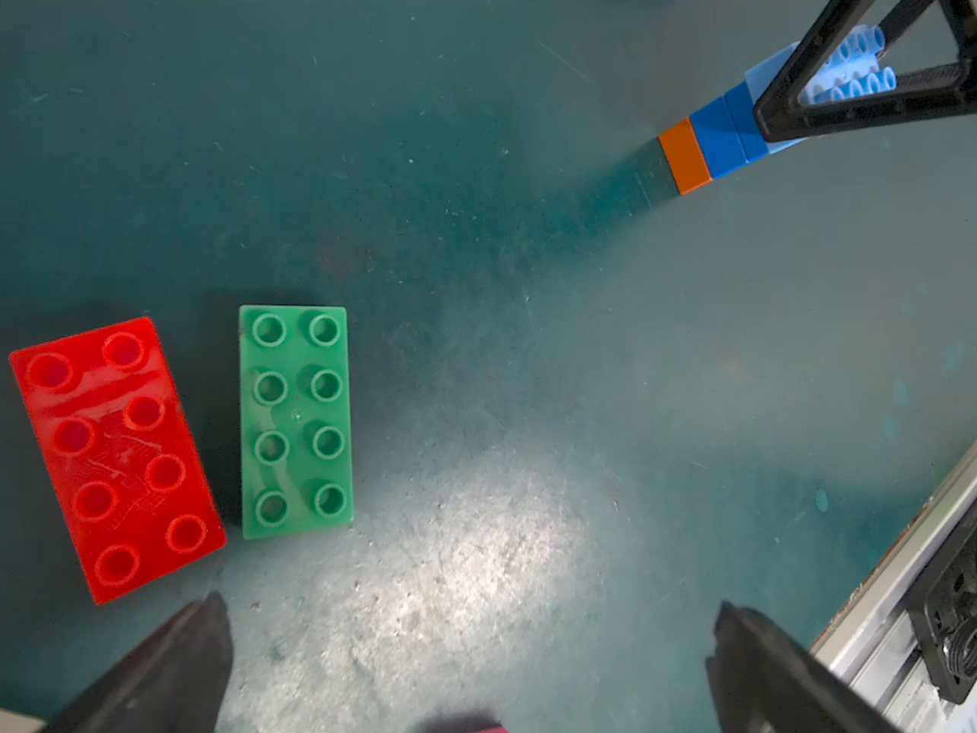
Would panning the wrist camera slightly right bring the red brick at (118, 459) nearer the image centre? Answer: no
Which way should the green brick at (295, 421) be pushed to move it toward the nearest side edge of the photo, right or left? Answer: left
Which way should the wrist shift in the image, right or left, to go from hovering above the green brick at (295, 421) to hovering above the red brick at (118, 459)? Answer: left
